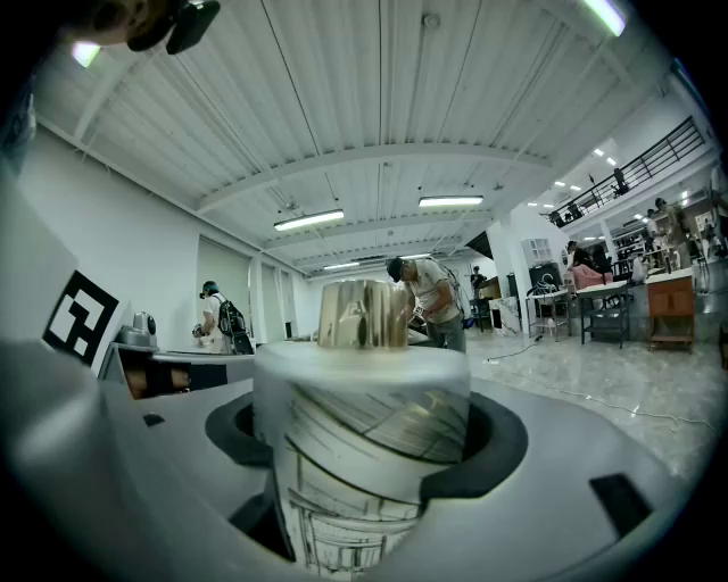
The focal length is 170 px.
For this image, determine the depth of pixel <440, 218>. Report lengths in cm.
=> Around 347.4 centimeters.
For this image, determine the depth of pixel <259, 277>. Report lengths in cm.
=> Around 367.6 centimeters.
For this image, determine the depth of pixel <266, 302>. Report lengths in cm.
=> Around 394.9 centimeters.
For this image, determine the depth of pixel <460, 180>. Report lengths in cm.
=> Around 236.4 centimeters.
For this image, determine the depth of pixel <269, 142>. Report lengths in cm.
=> Around 137.3 centimeters.
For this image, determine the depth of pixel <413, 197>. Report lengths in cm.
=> Around 282.8 centimeters.
